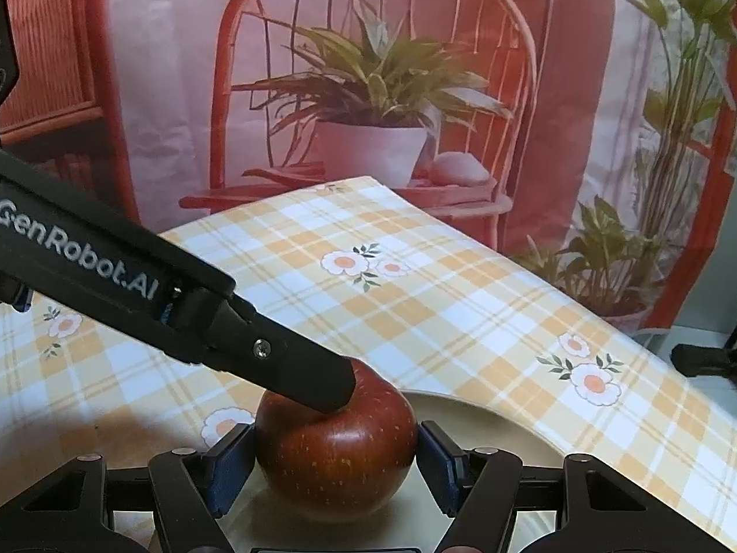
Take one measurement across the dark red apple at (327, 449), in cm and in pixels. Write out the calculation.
Actual size ~ 5.0 cm
Endpoints: (264, 473), (414, 417)
Size in pixels = sqrt((414 - 264)**2 + (473 - 417)**2) = 160 px
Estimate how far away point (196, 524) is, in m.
0.066
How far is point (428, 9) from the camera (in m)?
0.396
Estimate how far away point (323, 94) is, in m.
0.466
